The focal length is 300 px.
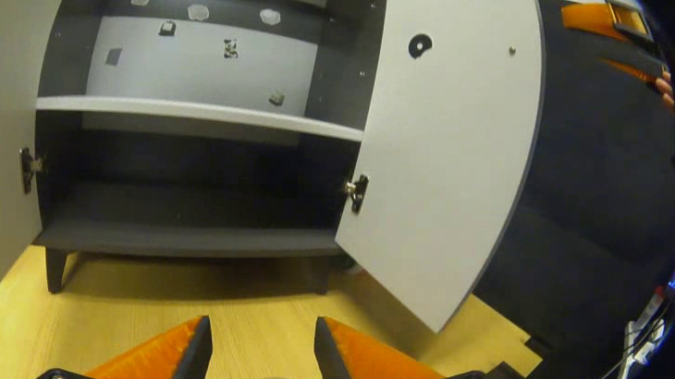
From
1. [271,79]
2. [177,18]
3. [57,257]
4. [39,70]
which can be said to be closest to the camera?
[39,70]

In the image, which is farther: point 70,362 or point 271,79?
point 271,79

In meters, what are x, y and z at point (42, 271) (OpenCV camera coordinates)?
(-0.458, 0.153, 0.277)

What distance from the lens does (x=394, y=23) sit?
368mm

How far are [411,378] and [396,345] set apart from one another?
0.361 m

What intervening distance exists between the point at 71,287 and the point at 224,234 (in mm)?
268

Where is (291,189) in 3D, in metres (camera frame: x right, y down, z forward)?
(-0.095, 0.001, 0.611)

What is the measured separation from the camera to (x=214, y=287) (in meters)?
0.411

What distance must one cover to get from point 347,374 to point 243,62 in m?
0.637

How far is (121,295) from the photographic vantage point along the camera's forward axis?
31.7 centimetres

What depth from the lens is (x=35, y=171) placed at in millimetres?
196

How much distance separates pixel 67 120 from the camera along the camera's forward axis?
0.301 meters

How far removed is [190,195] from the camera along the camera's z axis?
0.465 meters

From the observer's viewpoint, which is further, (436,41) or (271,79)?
(271,79)

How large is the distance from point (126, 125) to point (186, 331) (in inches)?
19.48

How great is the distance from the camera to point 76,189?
34.8 centimetres

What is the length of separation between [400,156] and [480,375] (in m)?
0.298

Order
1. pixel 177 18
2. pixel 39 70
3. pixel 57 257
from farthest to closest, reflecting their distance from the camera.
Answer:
pixel 177 18, pixel 57 257, pixel 39 70

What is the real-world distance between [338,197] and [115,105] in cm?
34.5

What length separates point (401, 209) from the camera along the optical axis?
0.337 meters

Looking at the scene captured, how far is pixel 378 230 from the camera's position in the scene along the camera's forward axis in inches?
14.23

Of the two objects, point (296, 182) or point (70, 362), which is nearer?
point (70, 362)

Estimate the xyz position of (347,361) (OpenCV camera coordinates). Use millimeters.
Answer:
(8, 78, 101)
